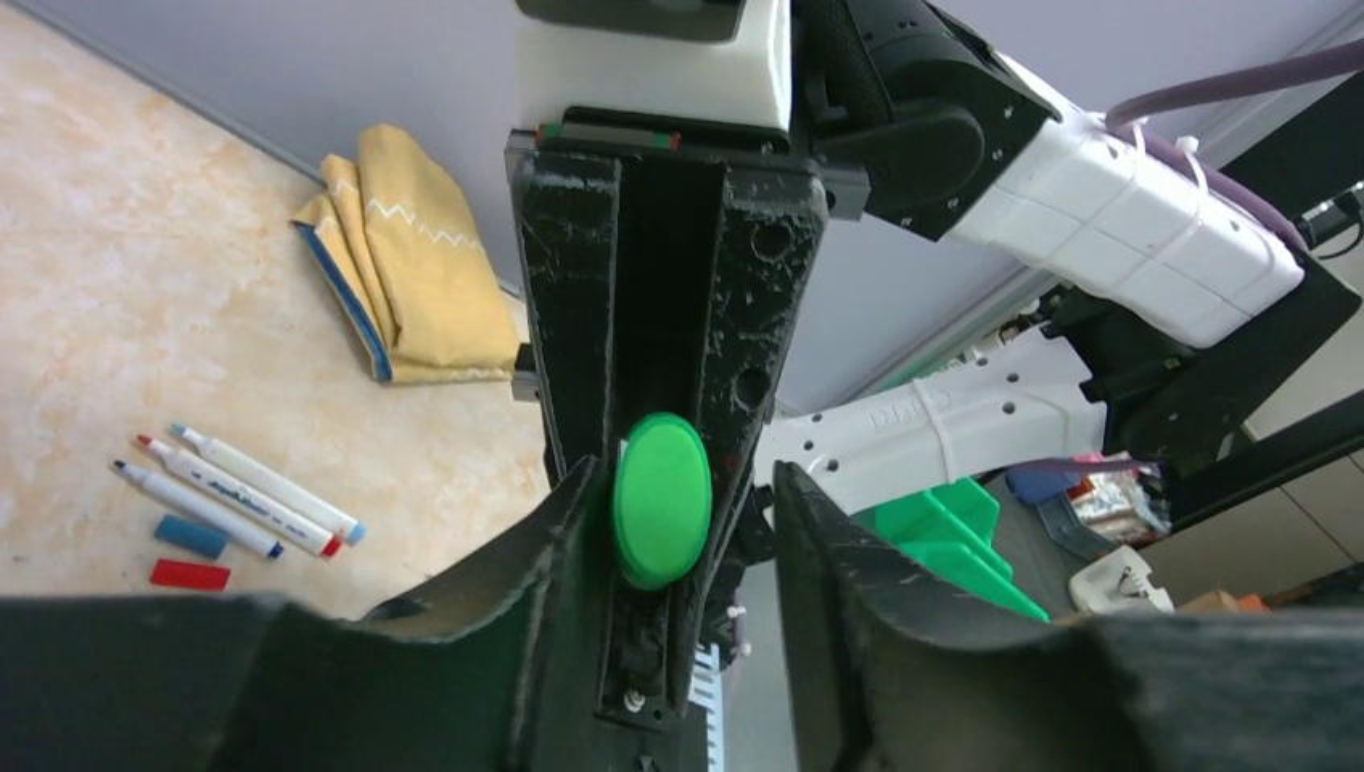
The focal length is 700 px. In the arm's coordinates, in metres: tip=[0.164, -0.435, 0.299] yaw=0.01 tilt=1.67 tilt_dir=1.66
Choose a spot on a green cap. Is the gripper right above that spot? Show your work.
Green cap: pixel (660, 505)
Going straight down, the gripper lands: below the picture
Gap right in the picture: about -0.020 m
Gap up in the picture: about -0.030 m, ignoring height (the point only appears above the landing spot because of the viewpoint)
Picture right, in the arm's axes = (cos(yaw), sin(yaw)) = (cos(0.01), sin(0.01)) = (1.000, 0.010)
Picture up, in the arm's axes = (-sin(yaw), cos(yaw)) = (-0.010, 1.000)
Move = gap right * picture right + gap up * picture up = -0.020 * (1.000, 0.010) + (-0.030) * (-0.010, 1.000) = (-0.020, -0.030) m
Goal = tip + move = (0.164, -0.435) + (-0.020, -0.030) = (0.144, -0.465) m
Length of the move = sqrt((-0.020)^2 + (-0.030)^2) = 0.036 m
Lined up (within 0.02 m)? 0.036 >= 0.02, so no
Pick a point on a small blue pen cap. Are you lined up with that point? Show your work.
Small blue pen cap: pixel (182, 531)
Going straight down, the gripper lands: below the picture
Gap right in the picture: about -0.098 m
Gap up in the picture: about 0.103 m
Picture right, in the arm's axes = (cos(yaw), sin(yaw)) = (cos(0.01), sin(0.01)) = (1.000, 0.010)
Picture up, in the arm's axes = (-sin(yaw), cos(yaw)) = (-0.010, 1.000)
Move = gap right * picture right + gap up * picture up = -0.098 * (1.000, 0.010) + 0.103 * (-0.010, 1.000) = (-0.099, 0.102) m
Goal = tip + move = (0.164, -0.435) + (-0.099, 0.102) = (0.065, -0.333) m
Length of the move = sqrt((-0.099)^2 + 0.102^2) = 0.142 m
Lined up (within 0.02 m)? 0.142 >= 0.02, so no
